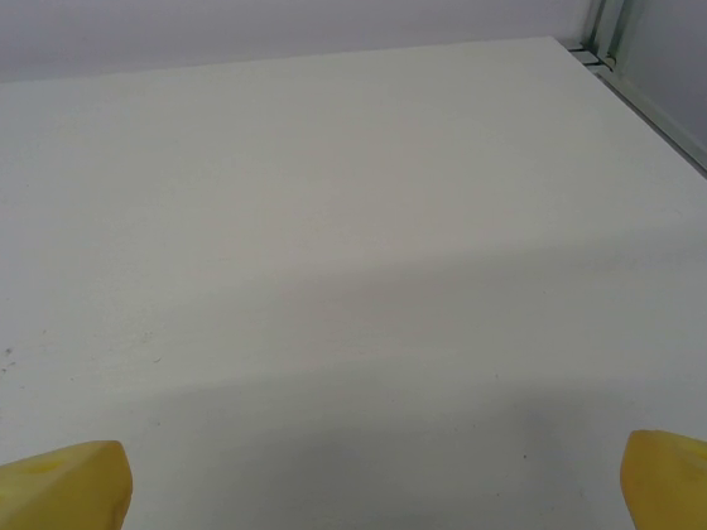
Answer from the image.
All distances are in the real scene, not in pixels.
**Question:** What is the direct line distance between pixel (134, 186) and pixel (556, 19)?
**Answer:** 0.349 m

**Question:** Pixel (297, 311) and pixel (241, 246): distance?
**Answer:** 0.050 m

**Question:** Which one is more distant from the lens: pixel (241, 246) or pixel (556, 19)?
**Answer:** pixel (556, 19)

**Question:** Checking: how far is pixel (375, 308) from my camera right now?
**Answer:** 0.207 m

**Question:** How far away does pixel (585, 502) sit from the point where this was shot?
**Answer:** 0.150 m

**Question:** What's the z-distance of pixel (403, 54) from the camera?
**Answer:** 0.378 m

